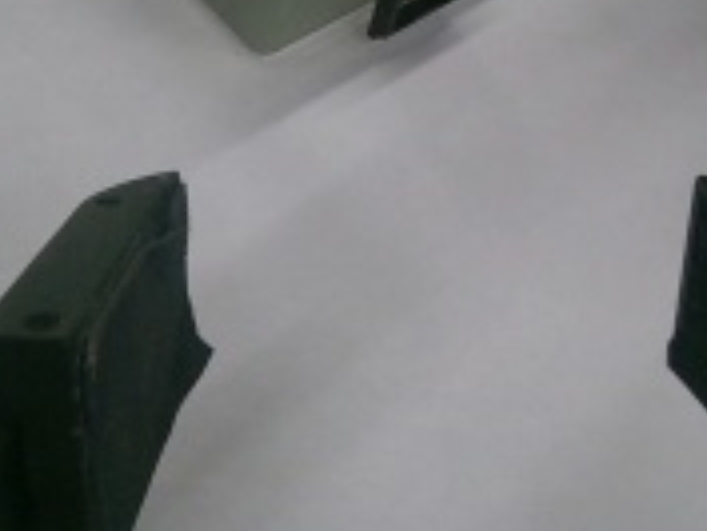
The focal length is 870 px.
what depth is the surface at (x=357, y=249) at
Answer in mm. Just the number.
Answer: 165
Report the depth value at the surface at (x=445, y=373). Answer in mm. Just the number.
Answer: 159
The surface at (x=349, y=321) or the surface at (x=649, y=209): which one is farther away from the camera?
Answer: surface at (x=649, y=209)
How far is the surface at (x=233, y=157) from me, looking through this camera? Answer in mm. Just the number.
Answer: 166
